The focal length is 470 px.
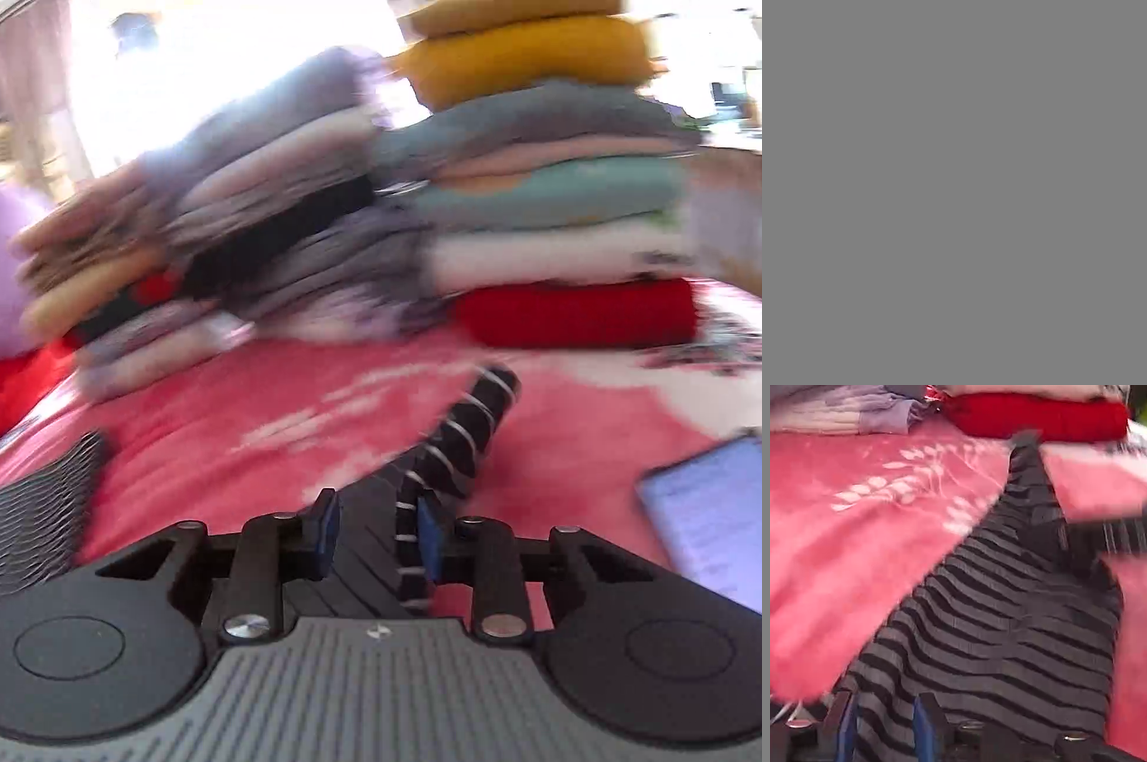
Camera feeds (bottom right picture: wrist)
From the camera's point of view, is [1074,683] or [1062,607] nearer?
[1074,683]

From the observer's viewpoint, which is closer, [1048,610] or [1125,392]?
[1048,610]

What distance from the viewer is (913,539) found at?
28.9 centimetres

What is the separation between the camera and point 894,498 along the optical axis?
31.8cm

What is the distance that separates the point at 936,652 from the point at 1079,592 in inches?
3.76

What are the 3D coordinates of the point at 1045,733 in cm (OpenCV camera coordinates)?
(3.8, 6.6, 18.6)

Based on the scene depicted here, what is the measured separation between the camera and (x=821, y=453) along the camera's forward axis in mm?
374

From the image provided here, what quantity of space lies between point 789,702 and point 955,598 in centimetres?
10.0

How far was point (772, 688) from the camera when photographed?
0.630 ft

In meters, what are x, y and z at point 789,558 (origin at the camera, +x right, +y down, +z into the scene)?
(-0.099, -0.010, 0.260)

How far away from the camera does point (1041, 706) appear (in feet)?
0.646

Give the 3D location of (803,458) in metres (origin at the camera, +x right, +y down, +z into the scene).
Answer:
(-0.127, -0.098, 0.365)

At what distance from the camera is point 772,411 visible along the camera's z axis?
0.405 metres

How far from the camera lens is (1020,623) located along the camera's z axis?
0.235m

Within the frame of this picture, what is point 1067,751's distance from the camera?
0.283 ft

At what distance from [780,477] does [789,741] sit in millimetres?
291

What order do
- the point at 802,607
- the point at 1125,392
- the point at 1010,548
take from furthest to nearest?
the point at 1125,392
the point at 1010,548
the point at 802,607

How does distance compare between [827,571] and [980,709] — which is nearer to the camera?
[980,709]

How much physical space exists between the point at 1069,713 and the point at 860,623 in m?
0.111

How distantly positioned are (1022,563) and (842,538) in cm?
11.1

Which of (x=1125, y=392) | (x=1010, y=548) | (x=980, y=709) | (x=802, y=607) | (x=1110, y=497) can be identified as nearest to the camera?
(x=980, y=709)

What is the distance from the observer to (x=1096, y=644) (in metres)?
0.229

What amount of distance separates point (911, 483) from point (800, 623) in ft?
0.490
